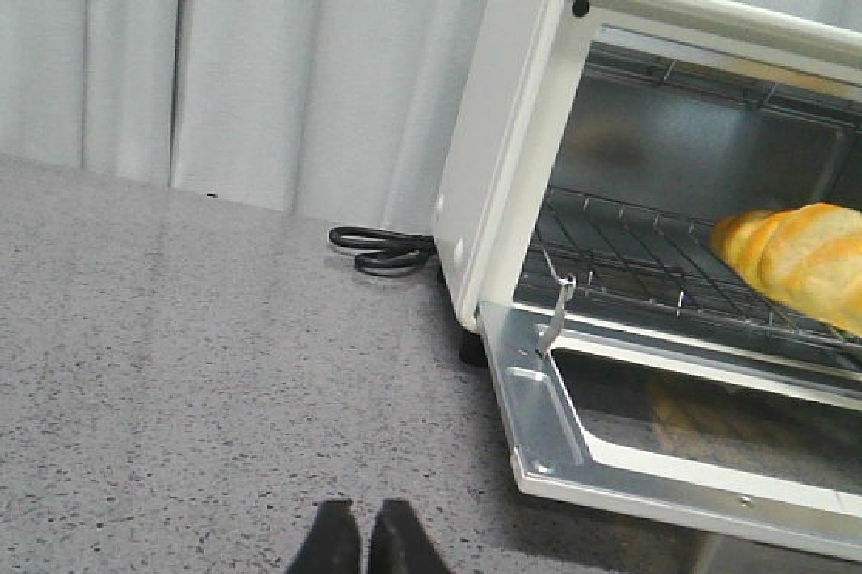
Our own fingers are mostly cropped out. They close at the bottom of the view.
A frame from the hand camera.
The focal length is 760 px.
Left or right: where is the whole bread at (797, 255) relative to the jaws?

right

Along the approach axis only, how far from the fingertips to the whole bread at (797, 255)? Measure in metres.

around 0.267 m

